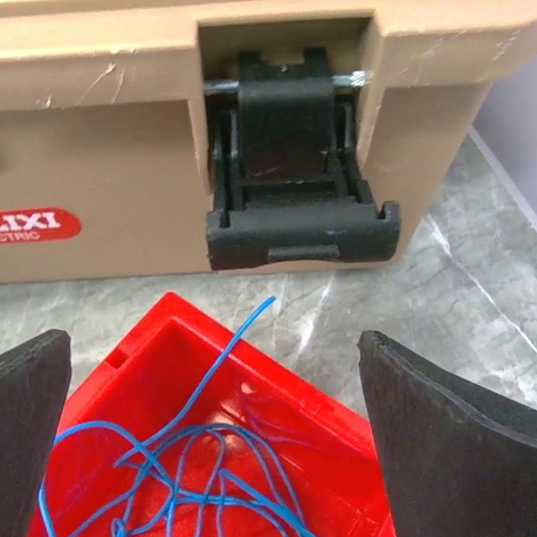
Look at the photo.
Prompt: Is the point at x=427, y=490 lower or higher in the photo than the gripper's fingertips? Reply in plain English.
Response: The point at x=427, y=490 is lower in the photo.

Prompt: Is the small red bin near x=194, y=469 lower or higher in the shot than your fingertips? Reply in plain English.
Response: In the shot, the small red bin near x=194, y=469 appears lower than the fingertips.

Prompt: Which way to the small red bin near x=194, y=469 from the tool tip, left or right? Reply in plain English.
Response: From the hand's current position, the small red bin near x=194, y=469 is to the left.

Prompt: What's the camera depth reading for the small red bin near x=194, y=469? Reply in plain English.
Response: The small red bin near x=194, y=469 is at a depth of 9.4 in.

